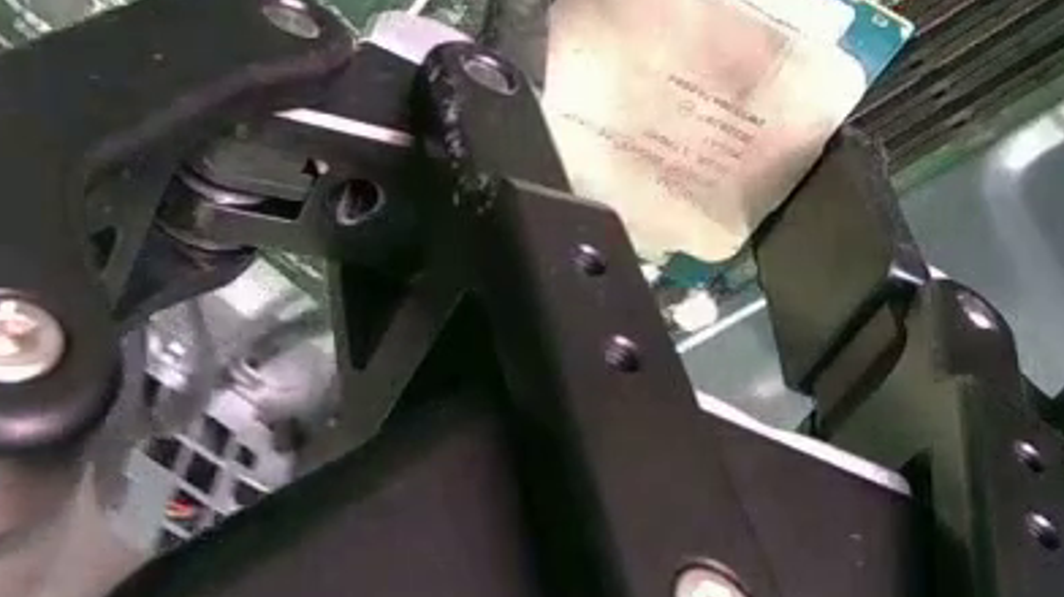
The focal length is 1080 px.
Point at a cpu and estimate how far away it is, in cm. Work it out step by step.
Location: (712, 88)
Edge pixels: (551, 8), (812, 159)
Size in the image = sqrt((812 - 551)**2 + (159 - 8)**2) = 302 px
Physical size ~ 4.3 cm
Distance from the camera = focal length * physical size / size in the image = 1080 * 4.3 / 302 = 15.4 cm
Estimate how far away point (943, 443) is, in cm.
9.9
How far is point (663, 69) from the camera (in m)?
0.144
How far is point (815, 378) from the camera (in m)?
0.135
